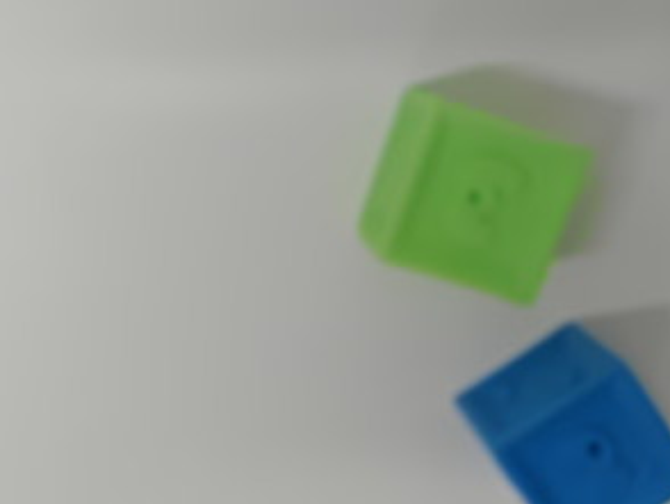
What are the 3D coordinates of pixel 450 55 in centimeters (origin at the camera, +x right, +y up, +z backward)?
(4.1, 7.0, -42.1)

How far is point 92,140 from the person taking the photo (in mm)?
411

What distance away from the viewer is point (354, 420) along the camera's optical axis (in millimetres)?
444

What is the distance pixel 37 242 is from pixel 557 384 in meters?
0.193

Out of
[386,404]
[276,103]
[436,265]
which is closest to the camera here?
[436,265]

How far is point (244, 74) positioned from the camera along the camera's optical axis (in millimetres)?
413

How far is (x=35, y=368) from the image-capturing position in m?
0.424

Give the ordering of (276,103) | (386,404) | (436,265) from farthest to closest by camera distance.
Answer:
(386,404), (276,103), (436,265)

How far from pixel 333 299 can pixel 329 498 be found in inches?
3.14

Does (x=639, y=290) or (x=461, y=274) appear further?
(x=639, y=290)

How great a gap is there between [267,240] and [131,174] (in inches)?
2.19

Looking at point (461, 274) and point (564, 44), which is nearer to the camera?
point (461, 274)

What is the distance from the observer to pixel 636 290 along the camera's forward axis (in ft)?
1.467

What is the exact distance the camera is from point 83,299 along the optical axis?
1.384 ft

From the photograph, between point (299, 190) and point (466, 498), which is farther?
point (466, 498)

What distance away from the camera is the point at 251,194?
0.422 metres

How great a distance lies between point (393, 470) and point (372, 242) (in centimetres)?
10.4

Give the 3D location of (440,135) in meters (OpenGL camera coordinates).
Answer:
(0.034, 0.037, -0.376)

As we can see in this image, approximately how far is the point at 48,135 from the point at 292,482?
0.161 metres

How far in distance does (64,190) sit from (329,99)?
101 millimetres

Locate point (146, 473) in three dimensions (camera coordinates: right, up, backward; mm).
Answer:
(-72, -85, -437)

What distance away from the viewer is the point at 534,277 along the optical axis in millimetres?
388

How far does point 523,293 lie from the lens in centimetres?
38.9
